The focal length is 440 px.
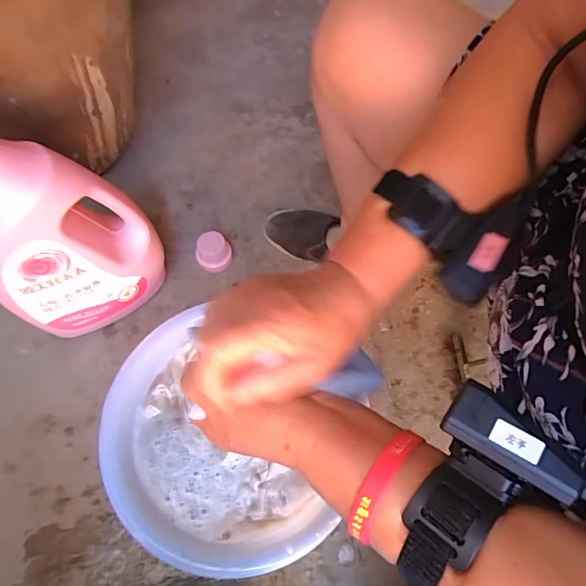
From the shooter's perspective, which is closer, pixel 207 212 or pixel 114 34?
pixel 114 34

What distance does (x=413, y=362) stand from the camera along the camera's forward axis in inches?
27.02

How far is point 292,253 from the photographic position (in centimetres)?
75.7

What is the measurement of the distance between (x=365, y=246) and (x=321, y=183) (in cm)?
57.7

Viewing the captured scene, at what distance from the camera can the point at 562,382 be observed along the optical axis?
253mm

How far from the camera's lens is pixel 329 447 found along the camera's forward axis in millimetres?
252

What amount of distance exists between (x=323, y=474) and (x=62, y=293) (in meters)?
0.486

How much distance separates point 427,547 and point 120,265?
53.7 cm

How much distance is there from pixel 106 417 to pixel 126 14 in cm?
59.7

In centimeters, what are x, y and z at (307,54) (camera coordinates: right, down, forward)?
(3.3, -54.6, 100.6)

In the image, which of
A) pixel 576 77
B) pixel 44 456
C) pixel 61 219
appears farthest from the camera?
pixel 44 456

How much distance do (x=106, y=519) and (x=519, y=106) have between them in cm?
65.2

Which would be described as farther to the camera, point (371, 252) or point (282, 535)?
point (282, 535)

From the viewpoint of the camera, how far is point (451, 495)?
0.218 metres

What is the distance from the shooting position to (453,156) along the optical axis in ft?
0.948

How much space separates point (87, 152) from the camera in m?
0.754

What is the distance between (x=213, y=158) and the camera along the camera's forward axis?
0.875 meters

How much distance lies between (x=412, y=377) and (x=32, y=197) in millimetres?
559

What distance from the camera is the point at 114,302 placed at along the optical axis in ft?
2.187

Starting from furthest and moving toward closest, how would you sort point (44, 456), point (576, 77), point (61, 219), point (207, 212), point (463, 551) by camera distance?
point (207, 212) > point (44, 456) > point (61, 219) > point (576, 77) > point (463, 551)

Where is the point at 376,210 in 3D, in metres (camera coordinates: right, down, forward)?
(0.058, -0.057, 0.307)

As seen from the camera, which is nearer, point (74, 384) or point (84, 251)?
point (84, 251)

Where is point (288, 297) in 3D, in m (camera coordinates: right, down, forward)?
(-0.003, 0.003, 0.272)
